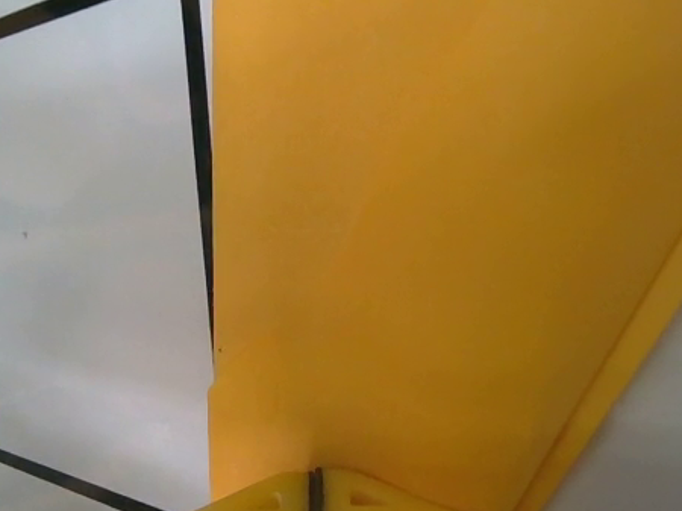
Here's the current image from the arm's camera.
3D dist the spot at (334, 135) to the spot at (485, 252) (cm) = 2.6
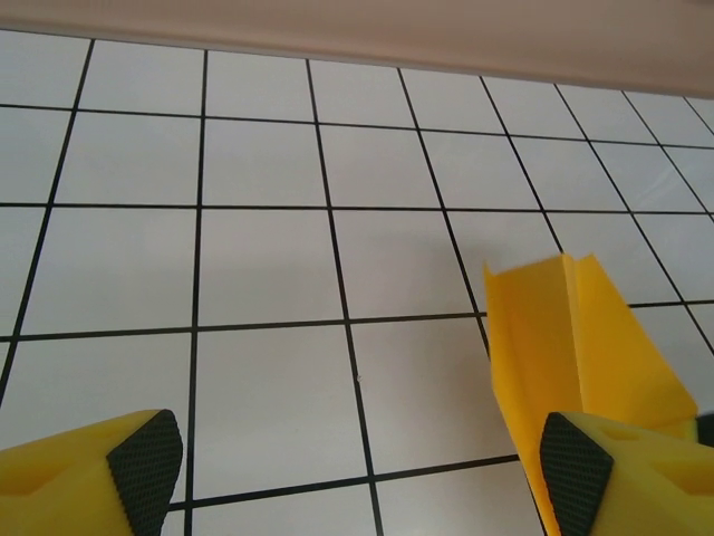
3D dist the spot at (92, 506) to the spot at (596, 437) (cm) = 8.1
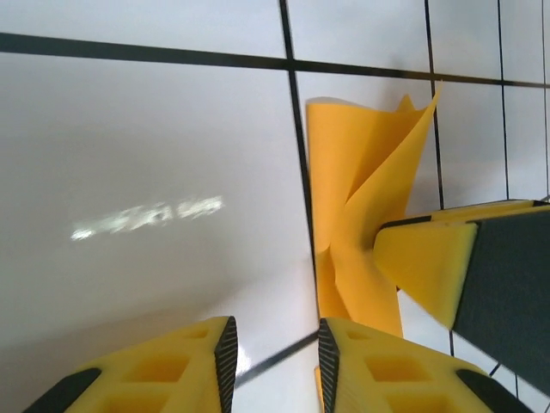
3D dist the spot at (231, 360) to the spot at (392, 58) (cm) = 14.4
